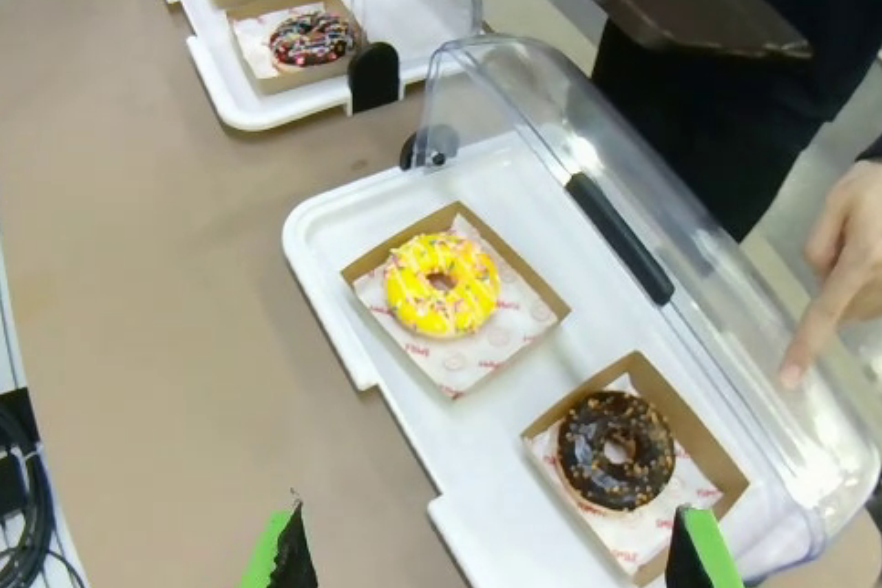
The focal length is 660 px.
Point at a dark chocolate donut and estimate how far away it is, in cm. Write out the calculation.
Location: (610, 417)
Endpoints: (597, 504), (633, 396)
Size in the image = sqrt((633 - 597)^2 + (504 - 396)^2) = 114 px
True size ≈ 8.6 cm
Depth = focal length * true size / size in the image = 660 * 8.6 / 114 = 49.8 cm
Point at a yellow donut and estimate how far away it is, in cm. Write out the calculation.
Location: (441, 276)
Endpoints: (386, 284), (497, 284)
Size in the image = 497 - 386 = 111 px
True size ≈ 9.0 cm
Depth = focal length * true size / size in the image = 660 * 9.0 / 111 = 53.5 cm
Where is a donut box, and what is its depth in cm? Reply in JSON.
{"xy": [630, 541], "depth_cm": 47.8}
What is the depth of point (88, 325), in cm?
49.6
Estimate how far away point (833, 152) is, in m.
2.210
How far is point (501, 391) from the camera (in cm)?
51.8
